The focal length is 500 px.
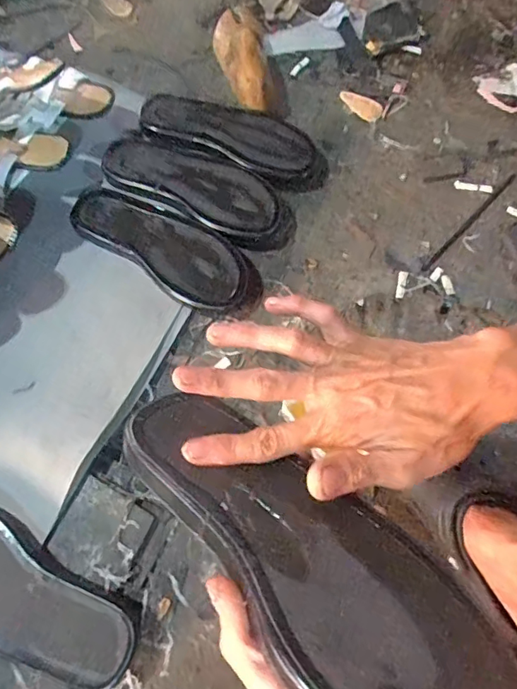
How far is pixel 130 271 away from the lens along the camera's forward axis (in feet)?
2.078

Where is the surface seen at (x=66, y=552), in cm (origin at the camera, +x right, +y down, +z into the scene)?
(-19.2, 20.8, 49.7)

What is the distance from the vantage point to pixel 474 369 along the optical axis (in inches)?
12.13

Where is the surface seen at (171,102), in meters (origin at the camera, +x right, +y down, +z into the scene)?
(-0.125, -0.348, 0.719)

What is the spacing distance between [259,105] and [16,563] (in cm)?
64.7

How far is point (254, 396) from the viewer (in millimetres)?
304

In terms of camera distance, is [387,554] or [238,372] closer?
[387,554]

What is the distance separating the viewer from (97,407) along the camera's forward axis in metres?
0.543

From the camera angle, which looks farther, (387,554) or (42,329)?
(42,329)

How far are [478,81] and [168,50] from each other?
49.1 cm

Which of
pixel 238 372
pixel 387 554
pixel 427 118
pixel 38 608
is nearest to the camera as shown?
pixel 387 554

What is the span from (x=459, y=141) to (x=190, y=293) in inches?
18.24

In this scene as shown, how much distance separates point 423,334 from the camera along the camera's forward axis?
0.609m

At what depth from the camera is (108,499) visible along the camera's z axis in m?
0.519

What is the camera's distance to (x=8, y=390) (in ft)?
1.825

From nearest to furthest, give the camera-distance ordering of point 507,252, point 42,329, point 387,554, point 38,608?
point 387,554 < point 38,608 < point 42,329 < point 507,252

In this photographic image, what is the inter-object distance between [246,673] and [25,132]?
0.691 metres

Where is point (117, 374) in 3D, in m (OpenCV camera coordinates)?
(-0.161, 0.034, 0.568)

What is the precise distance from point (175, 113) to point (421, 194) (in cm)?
36.5

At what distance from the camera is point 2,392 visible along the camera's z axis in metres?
0.555

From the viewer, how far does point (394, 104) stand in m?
0.776

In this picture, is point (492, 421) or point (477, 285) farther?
point (477, 285)

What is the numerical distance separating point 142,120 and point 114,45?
22.5 centimetres
